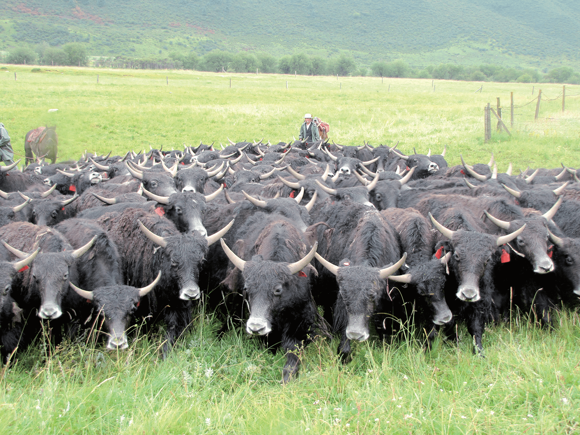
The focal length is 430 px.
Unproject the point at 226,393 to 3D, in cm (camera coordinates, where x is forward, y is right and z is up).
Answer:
(429, -63, -174)

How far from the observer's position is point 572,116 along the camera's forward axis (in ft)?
68.3

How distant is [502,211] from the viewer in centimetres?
623

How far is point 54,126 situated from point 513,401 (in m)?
17.5

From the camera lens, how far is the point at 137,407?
12.1ft

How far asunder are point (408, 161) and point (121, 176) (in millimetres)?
7454

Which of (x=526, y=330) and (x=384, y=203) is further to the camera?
(x=384, y=203)

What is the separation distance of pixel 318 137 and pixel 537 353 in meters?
13.3

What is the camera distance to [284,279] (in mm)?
4688

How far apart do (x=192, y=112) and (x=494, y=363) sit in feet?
82.7

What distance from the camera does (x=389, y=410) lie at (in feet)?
11.9

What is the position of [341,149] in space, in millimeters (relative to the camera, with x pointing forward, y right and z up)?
(14352, 1687, 2233)

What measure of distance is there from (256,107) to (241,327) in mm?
26338

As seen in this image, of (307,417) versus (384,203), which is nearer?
(307,417)

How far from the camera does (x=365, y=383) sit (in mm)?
4121

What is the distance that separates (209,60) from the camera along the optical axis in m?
75.6

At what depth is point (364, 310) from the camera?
4.50m

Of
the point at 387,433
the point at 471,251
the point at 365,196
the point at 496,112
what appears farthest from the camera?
the point at 496,112

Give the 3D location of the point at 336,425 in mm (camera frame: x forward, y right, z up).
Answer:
(3393, 365, -1624)

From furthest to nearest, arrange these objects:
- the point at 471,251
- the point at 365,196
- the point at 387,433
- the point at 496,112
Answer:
the point at 496,112
the point at 365,196
the point at 471,251
the point at 387,433

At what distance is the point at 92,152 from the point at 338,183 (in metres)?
13.3

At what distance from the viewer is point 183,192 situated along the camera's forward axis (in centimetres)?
719
